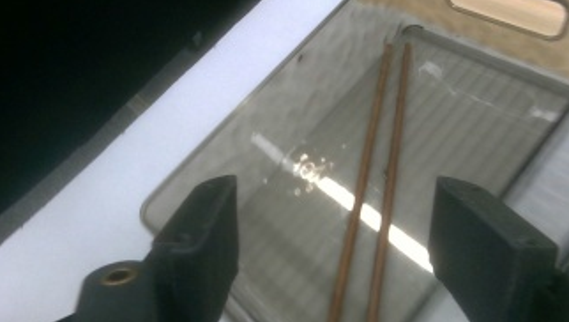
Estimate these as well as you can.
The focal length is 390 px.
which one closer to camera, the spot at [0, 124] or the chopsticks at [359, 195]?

The chopsticks at [359, 195] is in front.

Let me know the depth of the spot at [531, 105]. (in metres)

Its depth is about 0.261 m.

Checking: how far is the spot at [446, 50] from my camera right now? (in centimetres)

Approximately 30.5 cm.

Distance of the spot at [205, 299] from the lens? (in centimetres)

Its depth is about 7.1 cm.

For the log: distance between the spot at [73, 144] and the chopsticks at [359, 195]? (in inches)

I'd say 48.2 in.

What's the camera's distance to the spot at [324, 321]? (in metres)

The depth is 0.235 m.

